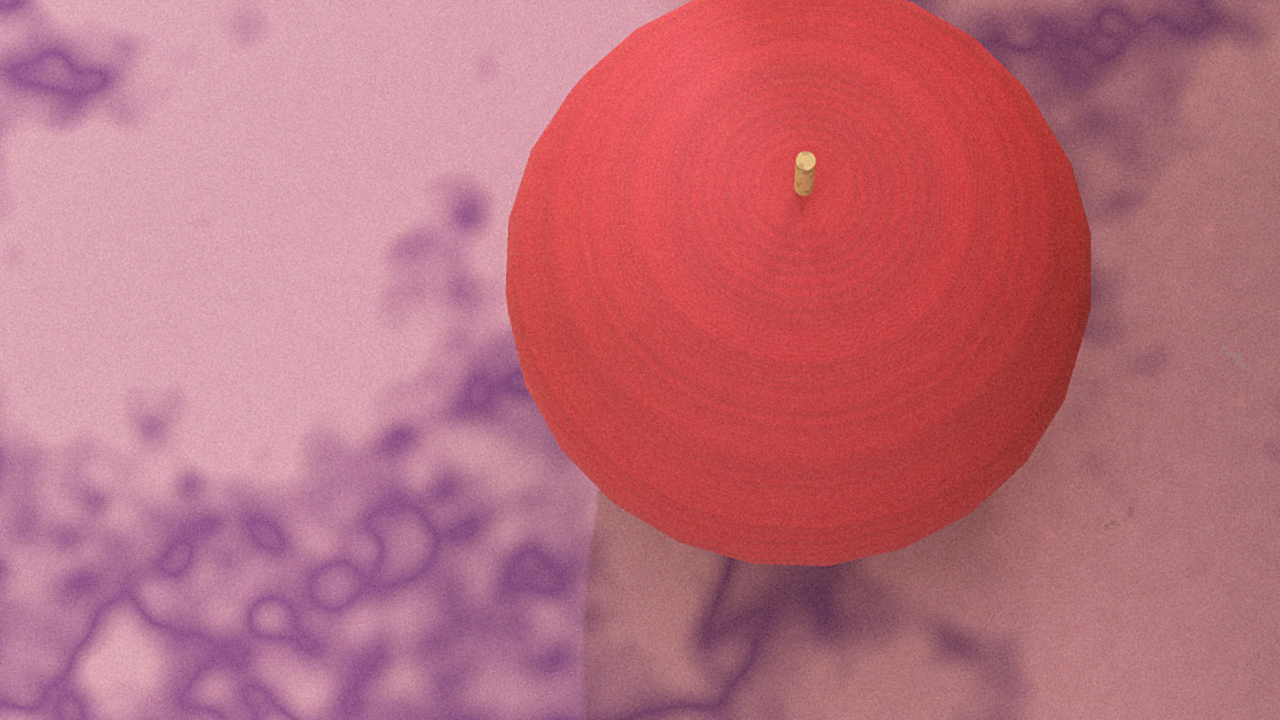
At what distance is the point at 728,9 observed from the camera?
0.624 m

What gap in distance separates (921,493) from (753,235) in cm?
4.3

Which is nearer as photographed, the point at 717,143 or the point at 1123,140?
the point at 717,143

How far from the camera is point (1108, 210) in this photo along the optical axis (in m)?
0.680

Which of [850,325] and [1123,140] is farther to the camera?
[1123,140]

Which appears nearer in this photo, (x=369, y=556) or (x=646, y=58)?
(x=646, y=58)

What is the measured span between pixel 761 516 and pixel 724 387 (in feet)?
0.070

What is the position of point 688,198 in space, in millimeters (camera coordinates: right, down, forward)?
(6, -21, 605)

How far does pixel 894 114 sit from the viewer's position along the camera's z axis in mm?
609

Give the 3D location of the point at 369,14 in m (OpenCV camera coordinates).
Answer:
(-0.040, -0.051, 0.690)

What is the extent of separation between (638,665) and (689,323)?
7.5cm

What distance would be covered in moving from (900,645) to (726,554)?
0.136 ft

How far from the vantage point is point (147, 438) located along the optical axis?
672mm

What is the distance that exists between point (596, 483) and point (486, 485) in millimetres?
38

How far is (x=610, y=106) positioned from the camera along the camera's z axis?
618 mm

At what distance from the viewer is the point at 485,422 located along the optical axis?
672 millimetres

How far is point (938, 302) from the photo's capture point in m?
0.604

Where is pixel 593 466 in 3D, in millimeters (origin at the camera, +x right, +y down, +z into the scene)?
(-6, 14, 627)

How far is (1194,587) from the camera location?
66.3cm

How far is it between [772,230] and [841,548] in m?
0.048

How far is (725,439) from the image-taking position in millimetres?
607
